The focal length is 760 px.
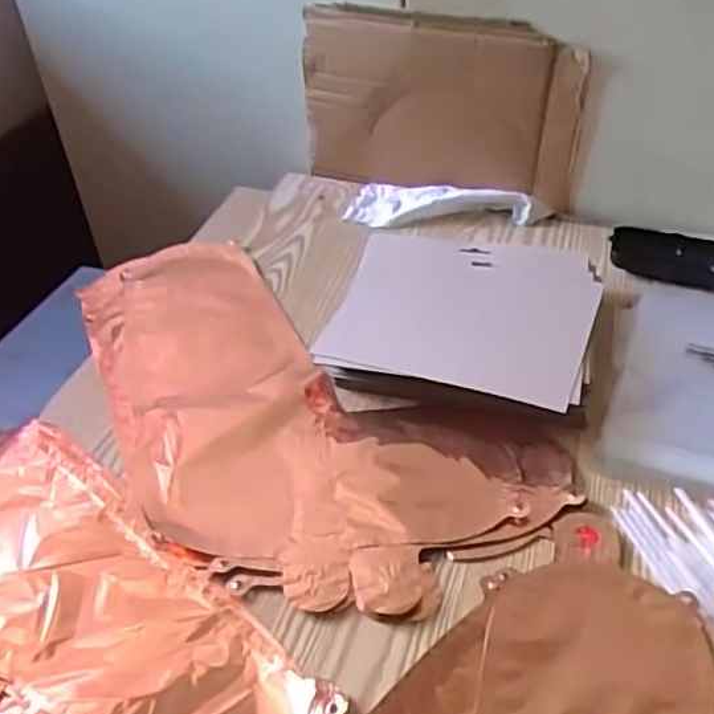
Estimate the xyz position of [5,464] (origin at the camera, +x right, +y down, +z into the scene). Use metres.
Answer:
(-0.254, 0.078, 0.551)

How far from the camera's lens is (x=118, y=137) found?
1089 millimetres

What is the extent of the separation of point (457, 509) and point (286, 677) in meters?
0.153

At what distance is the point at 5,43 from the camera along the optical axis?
1.288 meters

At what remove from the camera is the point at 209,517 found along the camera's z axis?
1.655 feet

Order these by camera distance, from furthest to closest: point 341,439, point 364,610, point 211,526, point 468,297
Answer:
1. point 468,297
2. point 341,439
3. point 211,526
4. point 364,610

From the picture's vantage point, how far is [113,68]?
1.046 metres

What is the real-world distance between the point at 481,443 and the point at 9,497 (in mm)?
330

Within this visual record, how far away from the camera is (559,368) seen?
560mm

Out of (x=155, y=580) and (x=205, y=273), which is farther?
(x=205, y=273)

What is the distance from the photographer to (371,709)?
401 millimetres

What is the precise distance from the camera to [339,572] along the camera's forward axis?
1.515 feet

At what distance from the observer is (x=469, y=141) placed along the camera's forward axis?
779 mm

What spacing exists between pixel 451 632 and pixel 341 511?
108 millimetres

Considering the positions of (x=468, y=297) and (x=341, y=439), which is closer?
(x=341, y=439)

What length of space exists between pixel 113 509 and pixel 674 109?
23.62 inches

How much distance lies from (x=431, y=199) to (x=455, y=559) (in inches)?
17.01

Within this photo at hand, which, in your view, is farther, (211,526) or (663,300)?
(663,300)

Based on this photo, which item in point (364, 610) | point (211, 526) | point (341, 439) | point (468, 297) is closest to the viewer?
point (364, 610)

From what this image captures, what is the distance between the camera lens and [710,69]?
67.2 cm

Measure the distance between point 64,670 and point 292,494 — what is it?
170mm

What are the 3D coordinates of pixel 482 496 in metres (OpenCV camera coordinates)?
(0.084, 0.093, 0.502)

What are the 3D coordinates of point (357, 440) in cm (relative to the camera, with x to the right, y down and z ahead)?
(0.0, 6.1, 55.5)
